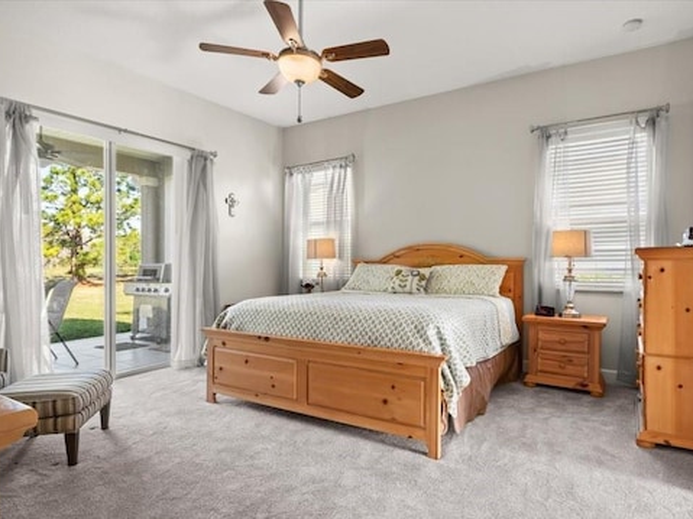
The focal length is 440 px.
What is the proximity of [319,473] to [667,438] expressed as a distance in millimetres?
1947

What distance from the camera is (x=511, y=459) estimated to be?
2353 millimetres

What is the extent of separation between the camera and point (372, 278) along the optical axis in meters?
4.56

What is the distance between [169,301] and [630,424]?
4.29 m

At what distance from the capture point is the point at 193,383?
4.06 meters

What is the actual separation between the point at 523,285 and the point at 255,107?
3.59 metres

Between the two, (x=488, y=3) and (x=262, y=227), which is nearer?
(x=488, y=3)

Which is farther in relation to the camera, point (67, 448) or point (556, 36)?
point (556, 36)

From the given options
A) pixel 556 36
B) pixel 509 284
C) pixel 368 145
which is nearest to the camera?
pixel 556 36

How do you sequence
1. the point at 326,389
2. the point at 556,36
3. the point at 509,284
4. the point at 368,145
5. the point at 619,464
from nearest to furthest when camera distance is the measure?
the point at 619,464, the point at 326,389, the point at 556,36, the point at 509,284, the point at 368,145

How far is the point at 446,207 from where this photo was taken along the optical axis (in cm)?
463

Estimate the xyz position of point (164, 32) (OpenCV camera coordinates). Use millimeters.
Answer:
(-1432, -1804, 3627)

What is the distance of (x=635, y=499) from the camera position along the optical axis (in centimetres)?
191

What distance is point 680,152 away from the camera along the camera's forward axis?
338 centimetres

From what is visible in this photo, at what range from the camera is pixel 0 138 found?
11.4 feet

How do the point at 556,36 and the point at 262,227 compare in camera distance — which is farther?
the point at 262,227

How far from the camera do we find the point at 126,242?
4.45 m

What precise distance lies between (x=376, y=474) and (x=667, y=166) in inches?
131

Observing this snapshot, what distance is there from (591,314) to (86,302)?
14.9ft

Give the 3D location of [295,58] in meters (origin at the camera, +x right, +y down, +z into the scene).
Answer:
(-0.31, -1.27, 2.80)

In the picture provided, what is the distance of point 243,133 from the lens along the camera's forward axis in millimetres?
5464

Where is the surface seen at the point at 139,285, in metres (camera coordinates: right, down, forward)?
(-2.05, 0.26, 4.60)

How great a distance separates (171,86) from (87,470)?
367cm
